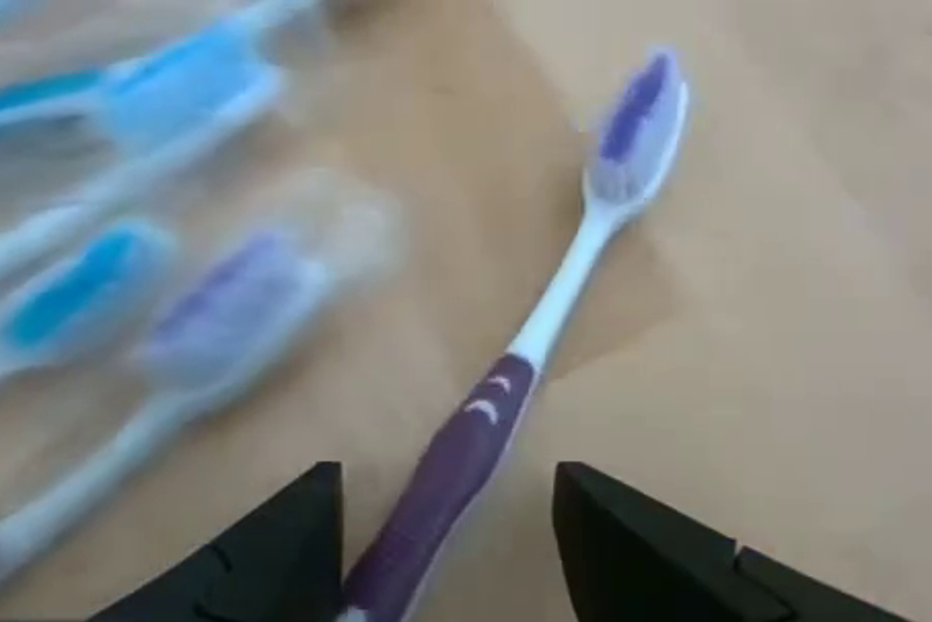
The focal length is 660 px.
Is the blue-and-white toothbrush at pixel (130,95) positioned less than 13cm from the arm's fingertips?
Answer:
Yep
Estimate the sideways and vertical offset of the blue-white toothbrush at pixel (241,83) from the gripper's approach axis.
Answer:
Aligning the claw with the blue-white toothbrush at pixel (241,83) in gripper coordinates takes 3.7cm to the left and 6.3cm up.
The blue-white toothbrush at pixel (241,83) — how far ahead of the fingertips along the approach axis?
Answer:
The blue-white toothbrush at pixel (241,83) is 3.5cm ahead.
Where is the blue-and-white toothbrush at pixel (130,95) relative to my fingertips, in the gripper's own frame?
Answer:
The fingertips will meet the blue-and-white toothbrush at pixel (130,95) after a gripper-frame move of 5.4cm to the left, 6.1cm up and 2.8cm forward.
